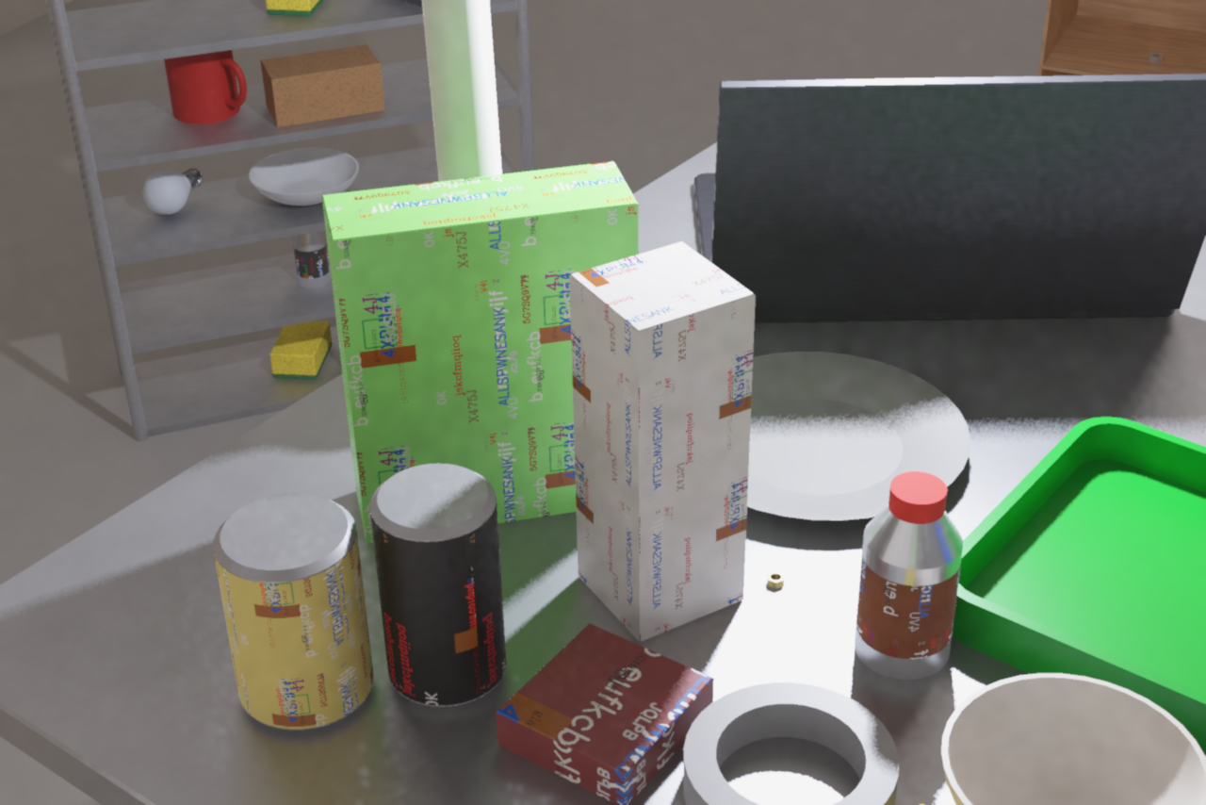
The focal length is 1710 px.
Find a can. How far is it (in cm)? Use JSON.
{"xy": [295, 610], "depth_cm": 87.3}
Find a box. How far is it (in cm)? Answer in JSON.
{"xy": [604, 714], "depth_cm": 89.4}
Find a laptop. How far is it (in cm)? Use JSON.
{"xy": [958, 196], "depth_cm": 118.1}
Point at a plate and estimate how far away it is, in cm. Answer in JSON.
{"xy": [844, 434], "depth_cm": 114.6}
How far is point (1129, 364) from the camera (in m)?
1.221
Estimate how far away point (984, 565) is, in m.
1.025
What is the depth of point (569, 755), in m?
0.878
